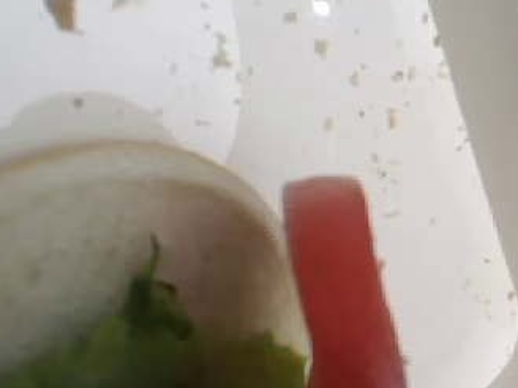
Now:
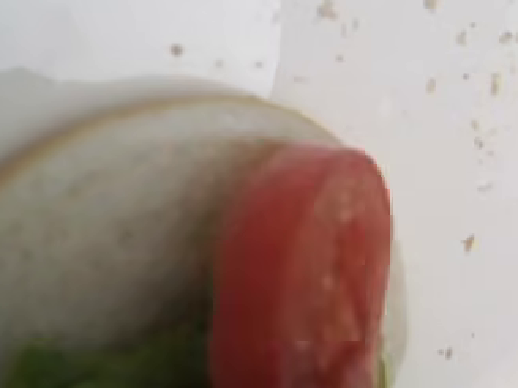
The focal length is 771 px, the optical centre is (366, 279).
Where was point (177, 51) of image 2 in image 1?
[79, 103]
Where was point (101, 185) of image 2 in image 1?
[6, 228]
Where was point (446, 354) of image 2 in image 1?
hidden
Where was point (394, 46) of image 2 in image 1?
[289, 89]
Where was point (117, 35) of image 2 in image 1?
[19, 92]
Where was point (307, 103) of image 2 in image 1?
[209, 144]
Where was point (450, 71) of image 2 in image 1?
[347, 109]
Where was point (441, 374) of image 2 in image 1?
out of view
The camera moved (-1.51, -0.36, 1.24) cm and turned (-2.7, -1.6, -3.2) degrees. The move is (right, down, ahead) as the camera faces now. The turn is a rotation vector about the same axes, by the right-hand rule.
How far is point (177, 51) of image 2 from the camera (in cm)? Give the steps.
In image 1: (79, 103)
Lens distortion: small
With the camera's turn undone = (79, 103) rotated by (2.7, 1.6, 3.2) degrees = (111, 51)
Shift in x = 111 - 177 = -66 px
Pixels from centre = 111 - 366 = -255 px
Depth = (focal length × move right - pixels from centre × move ahead) / shift = (771 × (-1.51) - (-255) × 1.24) / (-66) = (-1164.21 - (-316.2)) / (-66) = -848.01 / (-66) = 12.8 cm
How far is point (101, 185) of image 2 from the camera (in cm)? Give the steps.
In image 1: (6, 228)
Lens distortion: small
With the camera's turn undone = (6, 228) rotated by (2.7, 1.6, 3.2) degrees = (35, 173)
Shift in x = 35 - 101 = -66 px
Pixels from centre = 35 - 366 = -331 px
Depth = (focal length × move right - pixels from centre × move ahead) / shift = (771 × (-1.51) - (-331) × 1.24) / (-66) = (-1164.21 - (-410.44)) / (-66) = -753.77 / (-66) = 11.4 cm
